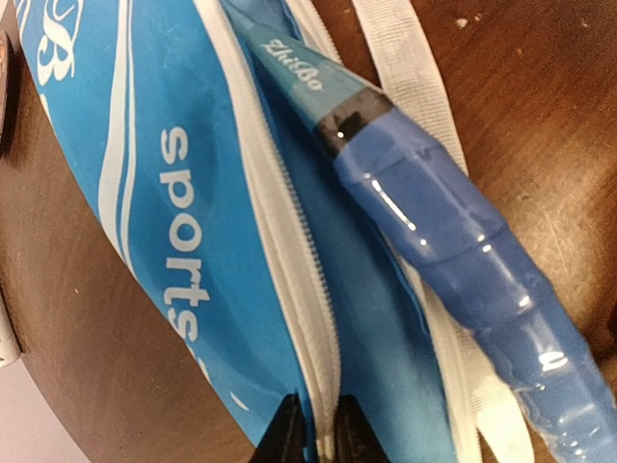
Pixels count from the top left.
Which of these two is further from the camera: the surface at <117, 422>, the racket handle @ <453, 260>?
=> surface at <117, 422>
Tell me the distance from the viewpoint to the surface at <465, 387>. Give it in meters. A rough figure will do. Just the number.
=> 0.10
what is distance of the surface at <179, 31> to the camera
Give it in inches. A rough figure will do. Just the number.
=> 4
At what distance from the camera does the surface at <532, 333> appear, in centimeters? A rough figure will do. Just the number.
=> 7
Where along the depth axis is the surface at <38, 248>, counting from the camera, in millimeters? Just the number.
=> 229
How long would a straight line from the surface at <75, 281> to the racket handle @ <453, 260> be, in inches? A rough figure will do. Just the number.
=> 10
